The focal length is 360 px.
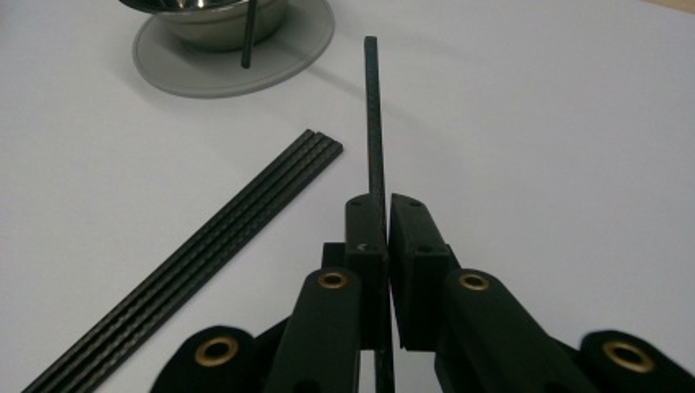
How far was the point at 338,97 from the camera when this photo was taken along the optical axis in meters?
0.239

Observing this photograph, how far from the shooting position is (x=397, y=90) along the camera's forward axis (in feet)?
0.787

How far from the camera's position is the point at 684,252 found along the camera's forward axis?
0.167 metres

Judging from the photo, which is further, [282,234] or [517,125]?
[517,125]

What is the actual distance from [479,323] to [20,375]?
19.6 centimetres

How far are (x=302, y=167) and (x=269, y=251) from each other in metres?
0.051

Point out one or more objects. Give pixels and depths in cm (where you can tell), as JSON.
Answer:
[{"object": "thin black stick", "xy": [374, 115]}, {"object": "steel bowl", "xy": [215, 20], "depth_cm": 22.5}, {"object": "grey round mat", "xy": [246, 74]}]

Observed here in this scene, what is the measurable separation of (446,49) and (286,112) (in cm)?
12.8

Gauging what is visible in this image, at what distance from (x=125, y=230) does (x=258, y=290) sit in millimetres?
85

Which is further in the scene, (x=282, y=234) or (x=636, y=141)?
(x=636, y=141)

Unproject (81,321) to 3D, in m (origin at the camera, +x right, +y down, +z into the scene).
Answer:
(-0.124, 0.059, 0.165)

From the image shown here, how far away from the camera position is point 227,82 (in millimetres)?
248

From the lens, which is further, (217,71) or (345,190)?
(217,71)

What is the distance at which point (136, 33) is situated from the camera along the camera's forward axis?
0.289 m

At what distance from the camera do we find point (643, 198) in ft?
0.602

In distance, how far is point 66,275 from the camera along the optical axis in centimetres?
17.8

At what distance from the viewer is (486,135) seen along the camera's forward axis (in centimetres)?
21.4

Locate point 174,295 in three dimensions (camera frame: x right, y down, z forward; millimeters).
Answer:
(-80, 46, 166)
